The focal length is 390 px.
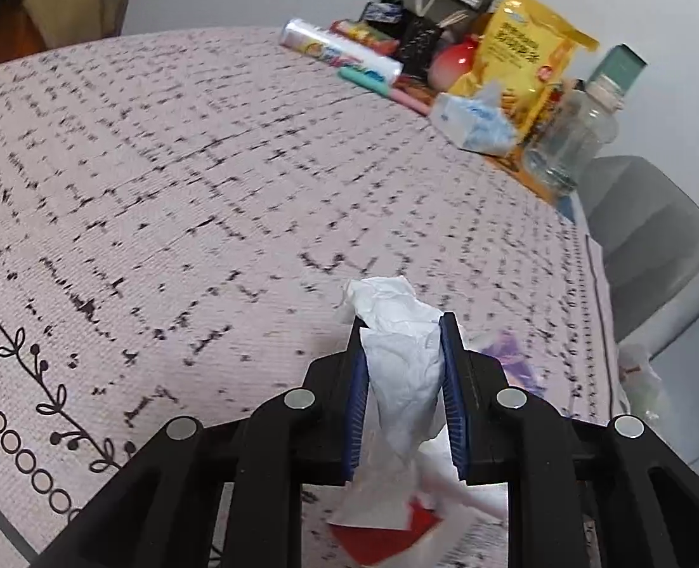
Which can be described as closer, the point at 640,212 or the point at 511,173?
the point at 511,173

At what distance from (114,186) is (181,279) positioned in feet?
0.287

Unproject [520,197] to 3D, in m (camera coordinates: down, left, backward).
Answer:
(-0.120, -0.243, -0.508)

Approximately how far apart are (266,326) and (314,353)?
0.098 feet

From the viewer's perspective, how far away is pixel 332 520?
0.497ft

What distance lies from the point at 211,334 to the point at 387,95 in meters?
0.493

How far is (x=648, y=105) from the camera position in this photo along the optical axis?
28.16 inches

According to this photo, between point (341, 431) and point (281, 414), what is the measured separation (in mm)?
13

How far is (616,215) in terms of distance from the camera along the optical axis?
800 mm

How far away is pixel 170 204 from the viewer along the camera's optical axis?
0.772 ft

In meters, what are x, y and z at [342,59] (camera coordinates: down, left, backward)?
(-0.344, 0.019, -0.534)

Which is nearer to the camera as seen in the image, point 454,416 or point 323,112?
point 454,416

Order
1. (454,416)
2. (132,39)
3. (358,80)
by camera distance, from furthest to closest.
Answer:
(358,80) > (132,39) > (454,416)

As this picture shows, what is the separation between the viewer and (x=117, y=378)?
0.506 ft

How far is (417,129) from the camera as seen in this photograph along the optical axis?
51.3 cm

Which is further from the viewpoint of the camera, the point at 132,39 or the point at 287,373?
the point at 132,39

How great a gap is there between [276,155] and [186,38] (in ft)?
0.920

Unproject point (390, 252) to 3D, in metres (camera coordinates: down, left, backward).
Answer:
(-0.024, -0.031, -0.299)

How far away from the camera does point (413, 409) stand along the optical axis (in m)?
0.115

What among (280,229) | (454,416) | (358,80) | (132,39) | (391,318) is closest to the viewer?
(454,416)

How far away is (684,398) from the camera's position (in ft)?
2.701

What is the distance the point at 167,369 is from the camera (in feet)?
0.557

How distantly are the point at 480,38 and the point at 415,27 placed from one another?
20.5cm
